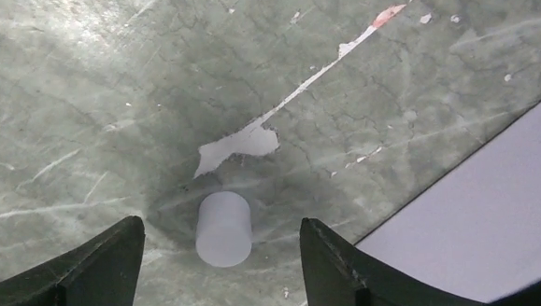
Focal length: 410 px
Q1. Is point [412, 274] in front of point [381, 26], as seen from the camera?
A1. no

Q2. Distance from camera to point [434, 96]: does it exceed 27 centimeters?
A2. no

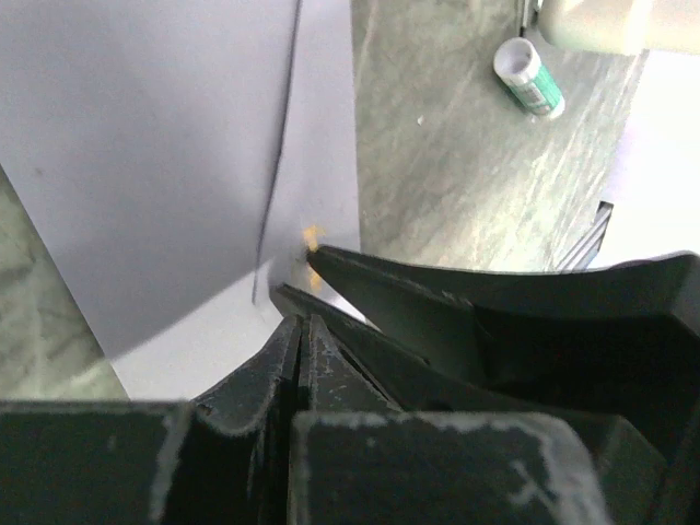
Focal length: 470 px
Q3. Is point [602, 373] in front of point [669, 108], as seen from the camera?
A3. yes

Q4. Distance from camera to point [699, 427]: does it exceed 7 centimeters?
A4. yes

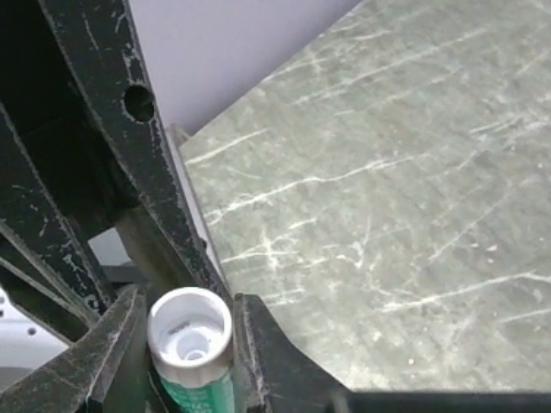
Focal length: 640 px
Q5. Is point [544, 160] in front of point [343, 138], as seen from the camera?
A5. yes

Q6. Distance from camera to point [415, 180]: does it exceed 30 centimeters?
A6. yes

